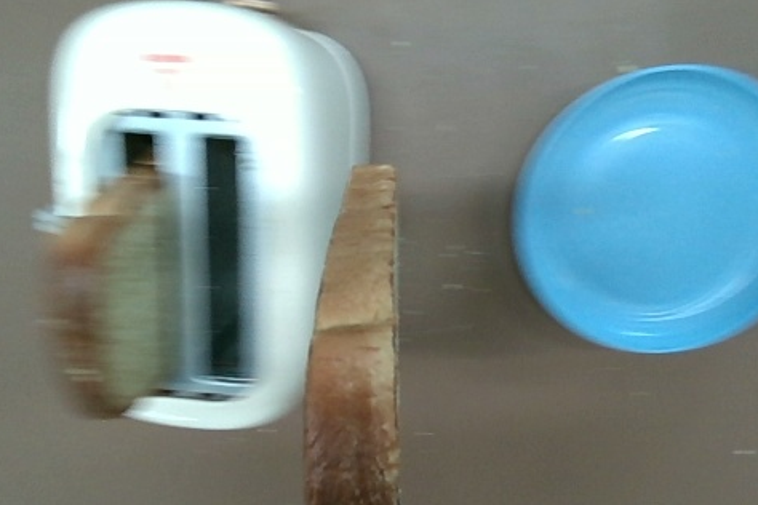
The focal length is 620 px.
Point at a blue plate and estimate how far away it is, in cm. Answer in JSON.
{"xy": [672, 190], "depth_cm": 43.1}
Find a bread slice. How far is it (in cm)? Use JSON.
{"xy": [352, 446], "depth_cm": 11.8}
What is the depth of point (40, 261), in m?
0.492
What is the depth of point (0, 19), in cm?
44.2
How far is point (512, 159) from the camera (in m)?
0.441
